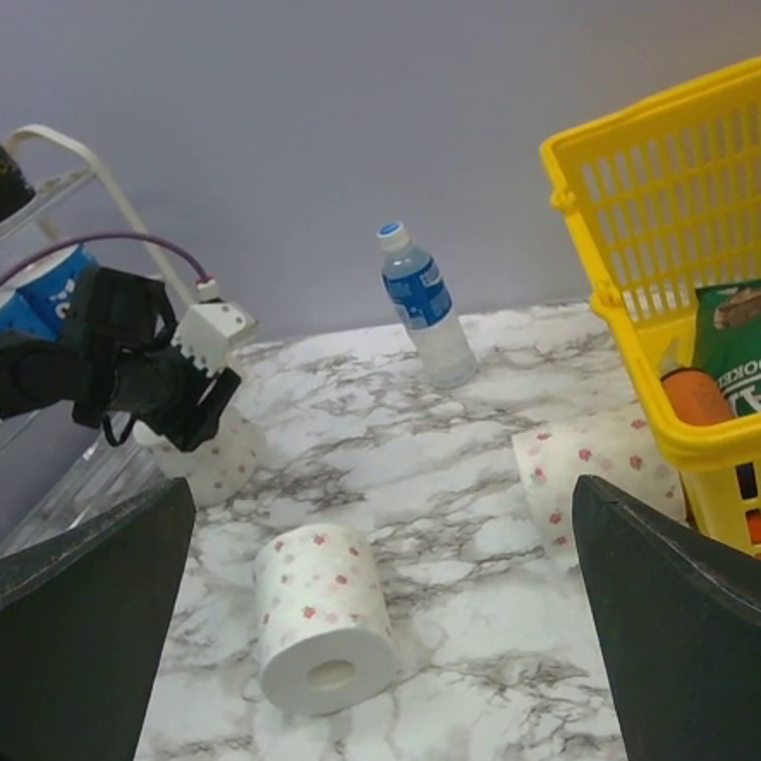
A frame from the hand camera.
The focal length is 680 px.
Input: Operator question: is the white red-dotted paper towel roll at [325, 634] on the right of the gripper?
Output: No.
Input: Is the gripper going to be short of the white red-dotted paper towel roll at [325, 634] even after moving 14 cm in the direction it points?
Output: No.
